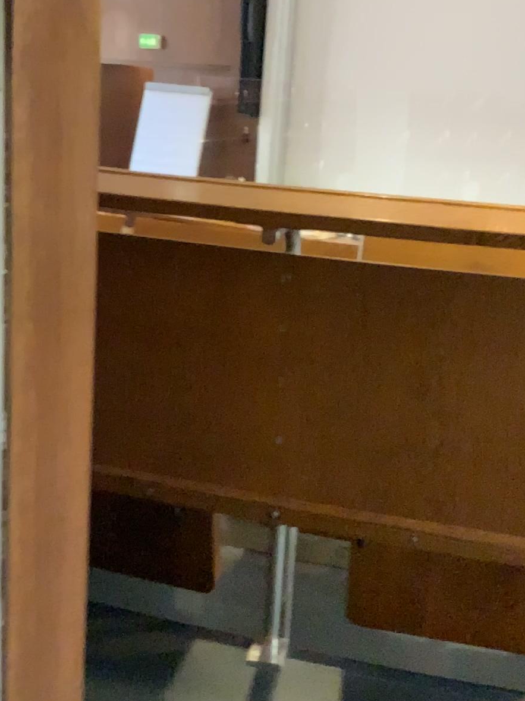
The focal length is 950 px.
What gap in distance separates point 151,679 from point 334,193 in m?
0.81

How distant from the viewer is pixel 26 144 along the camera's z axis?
538mm

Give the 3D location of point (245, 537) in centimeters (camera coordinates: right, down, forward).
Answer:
(-4, 38, 196)

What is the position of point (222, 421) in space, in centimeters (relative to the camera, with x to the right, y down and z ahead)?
(-6, 11, 153)

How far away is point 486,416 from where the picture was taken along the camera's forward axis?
1.42 m

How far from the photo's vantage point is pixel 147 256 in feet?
4.82

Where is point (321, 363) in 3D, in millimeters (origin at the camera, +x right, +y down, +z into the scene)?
(89, 19, 1454)

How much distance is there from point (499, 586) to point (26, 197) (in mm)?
1281

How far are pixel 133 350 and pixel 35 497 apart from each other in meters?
0.92

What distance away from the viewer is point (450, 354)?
1.40 metres

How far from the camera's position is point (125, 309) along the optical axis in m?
1.52

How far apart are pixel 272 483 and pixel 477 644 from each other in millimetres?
505

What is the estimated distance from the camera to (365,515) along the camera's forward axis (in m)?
1.51

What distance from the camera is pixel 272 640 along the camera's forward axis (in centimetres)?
164

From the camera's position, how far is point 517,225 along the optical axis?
3.92 ft

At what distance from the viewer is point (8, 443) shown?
1.89ft
